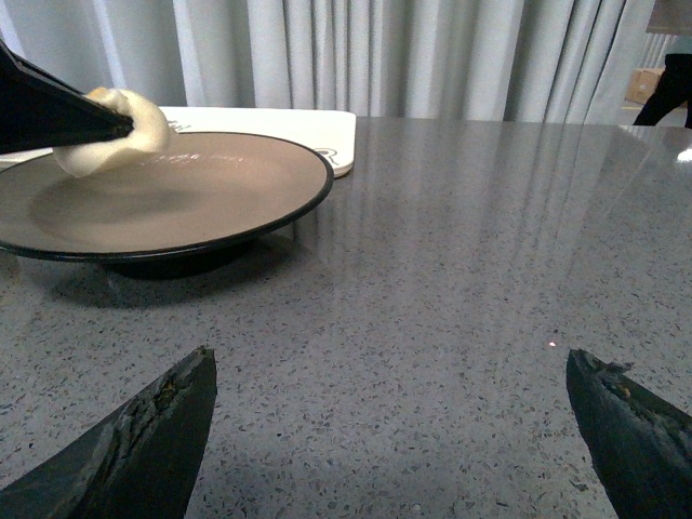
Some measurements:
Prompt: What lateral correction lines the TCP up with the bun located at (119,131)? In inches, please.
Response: left by 5.4

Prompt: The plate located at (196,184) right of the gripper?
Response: nope

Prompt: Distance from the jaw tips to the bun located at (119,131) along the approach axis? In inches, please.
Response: 6.8

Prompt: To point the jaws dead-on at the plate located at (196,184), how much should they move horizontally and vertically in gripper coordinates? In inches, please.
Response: left by 5.2; down by 2.0

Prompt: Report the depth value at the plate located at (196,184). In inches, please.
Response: 13.9

